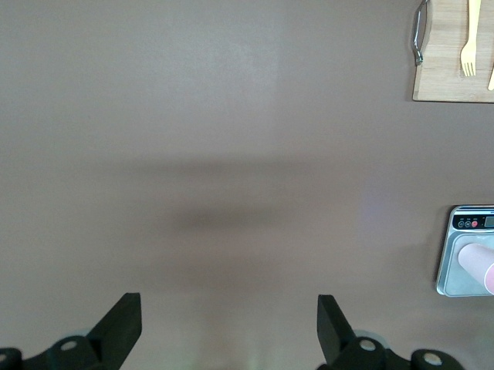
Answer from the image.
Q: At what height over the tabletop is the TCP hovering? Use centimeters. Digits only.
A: 39.3
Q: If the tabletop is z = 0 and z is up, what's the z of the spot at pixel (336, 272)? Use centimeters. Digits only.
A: 0.0
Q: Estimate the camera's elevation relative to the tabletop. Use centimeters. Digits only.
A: 53.5
